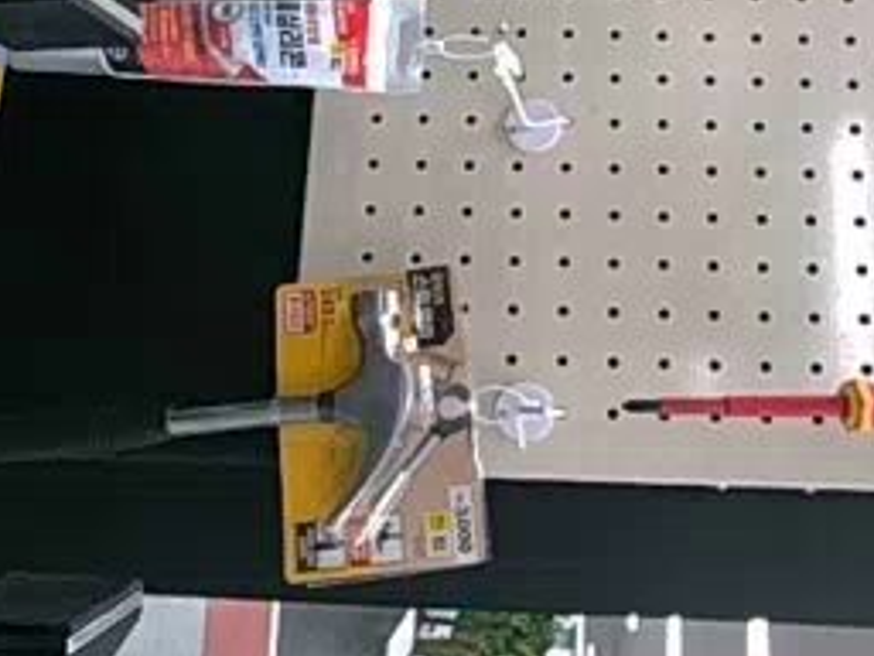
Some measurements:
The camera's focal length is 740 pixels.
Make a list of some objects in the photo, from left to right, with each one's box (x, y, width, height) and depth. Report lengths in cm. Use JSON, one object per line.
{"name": "white hook", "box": [420, 24, 154, 126], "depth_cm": 44.6}
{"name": "white hook", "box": [475, 383, 92, 68], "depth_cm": 32.8}

